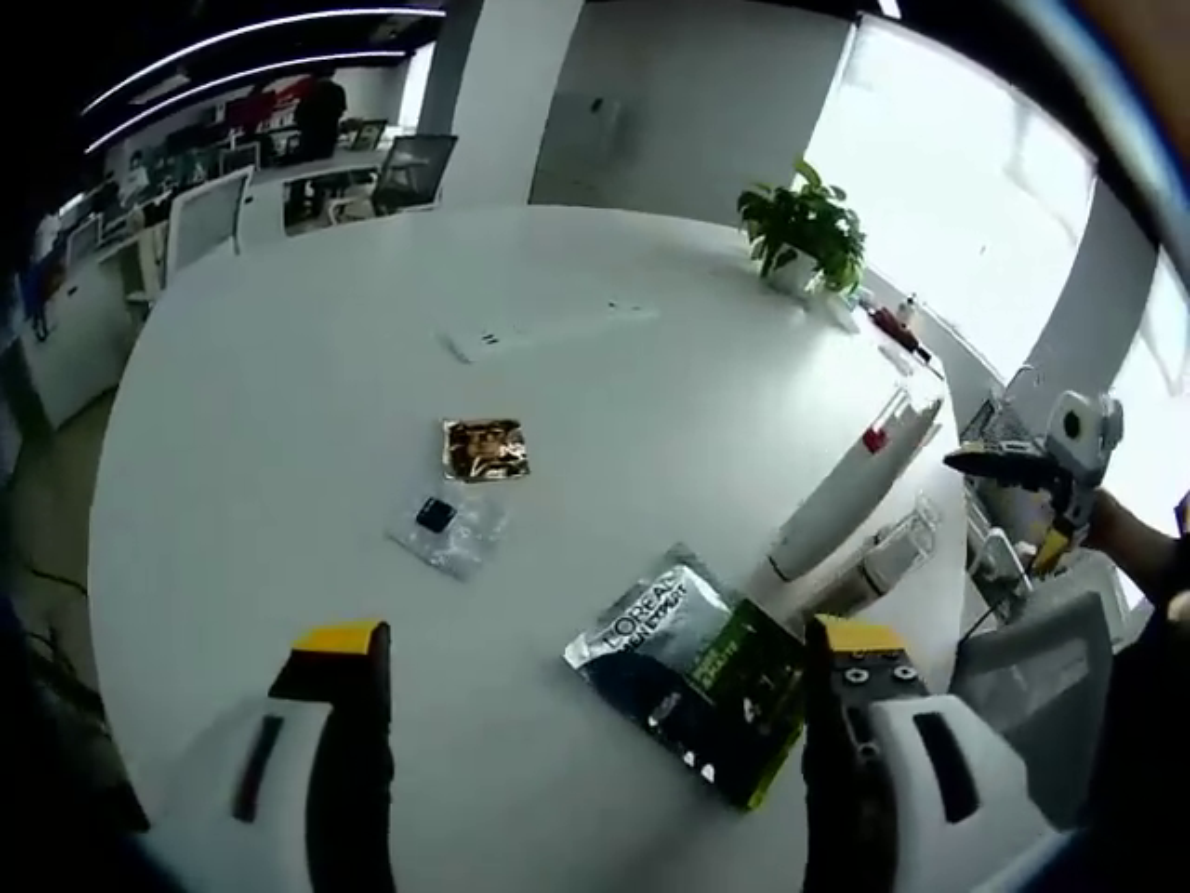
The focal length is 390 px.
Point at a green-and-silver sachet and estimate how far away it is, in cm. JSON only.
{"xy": [698, 679], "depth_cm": 20.1}
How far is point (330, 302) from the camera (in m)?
0.380
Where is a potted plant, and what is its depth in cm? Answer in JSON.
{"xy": [806, 227], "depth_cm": 73.5}
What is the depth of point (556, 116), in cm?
252.3
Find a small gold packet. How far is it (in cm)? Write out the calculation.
Position in the image: (486, 449)
Opposite edges: (442, 452), (524, 449)
Apparent size = sqrt((524 - 442)^2 + (452 - 449)^2) = 82 px
Physical size: about 6.2 cm
Depth = focal length * physical size / apparent size = 390 * 6.2 / 82 = 29.5 cm
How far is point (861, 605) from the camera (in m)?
0.190
